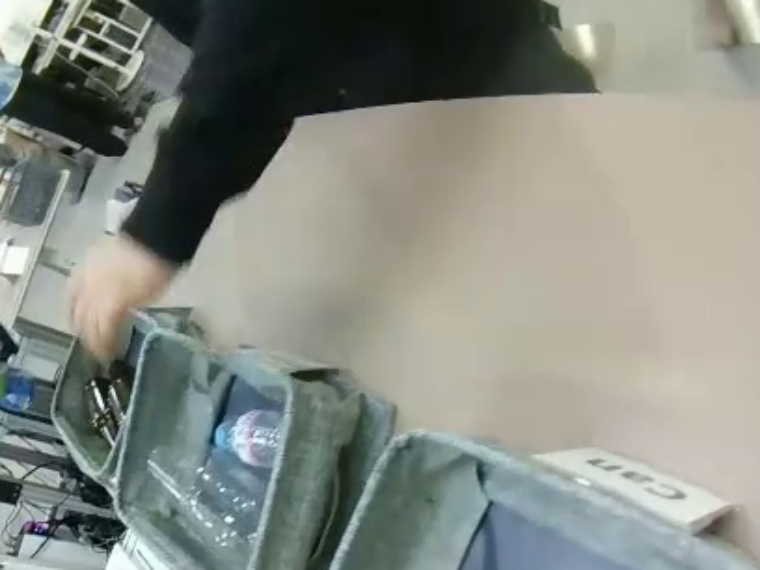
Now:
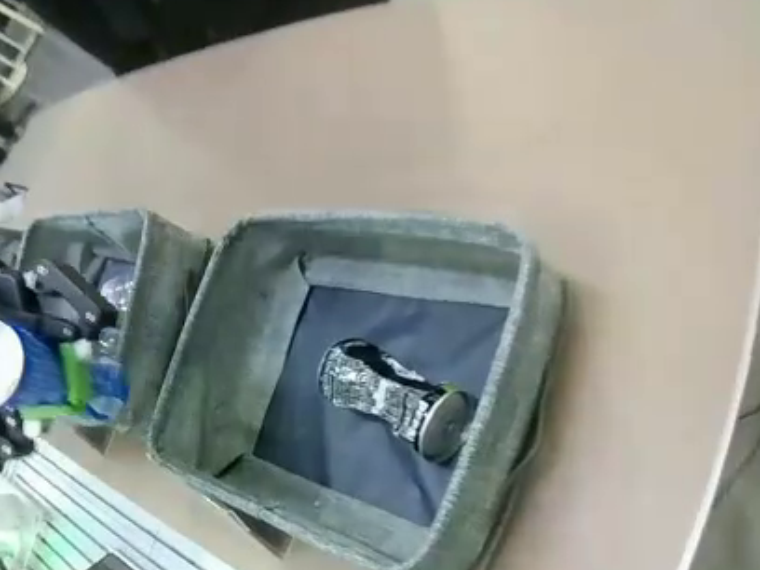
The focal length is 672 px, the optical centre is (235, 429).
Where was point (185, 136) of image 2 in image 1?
[329, 227]
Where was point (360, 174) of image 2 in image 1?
[558, 350]
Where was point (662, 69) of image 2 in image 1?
out of view
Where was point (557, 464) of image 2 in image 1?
out of view
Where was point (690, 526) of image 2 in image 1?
out of view
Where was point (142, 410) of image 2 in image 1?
out of view
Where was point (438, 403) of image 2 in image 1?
out of view
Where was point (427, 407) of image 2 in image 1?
out of view
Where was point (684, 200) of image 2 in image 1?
out of view
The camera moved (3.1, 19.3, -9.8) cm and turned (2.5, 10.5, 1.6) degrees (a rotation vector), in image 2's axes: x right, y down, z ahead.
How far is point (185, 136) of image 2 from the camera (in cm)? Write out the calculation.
Match in image 1: (329, 227)
Lens distortion: too large to triangulate
Depth ≈ 82.6 cm
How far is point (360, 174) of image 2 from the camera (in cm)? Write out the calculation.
Match in image 1: (558, 350)
Lens distortion: too large to triangulate
Depth ≈ 58.1 cm
